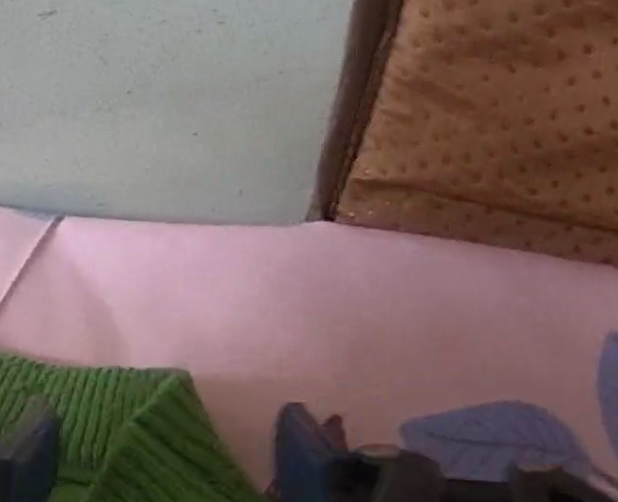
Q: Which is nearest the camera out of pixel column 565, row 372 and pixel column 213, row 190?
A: pixel column 565, row 372
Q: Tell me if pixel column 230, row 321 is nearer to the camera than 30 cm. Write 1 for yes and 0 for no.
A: 1
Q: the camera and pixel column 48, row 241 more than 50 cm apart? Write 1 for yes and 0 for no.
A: 0
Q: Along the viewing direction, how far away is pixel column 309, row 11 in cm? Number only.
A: 17.8
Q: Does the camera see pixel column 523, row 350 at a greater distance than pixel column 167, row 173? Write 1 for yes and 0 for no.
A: 0
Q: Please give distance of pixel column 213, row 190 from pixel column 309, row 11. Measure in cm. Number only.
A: 8.1
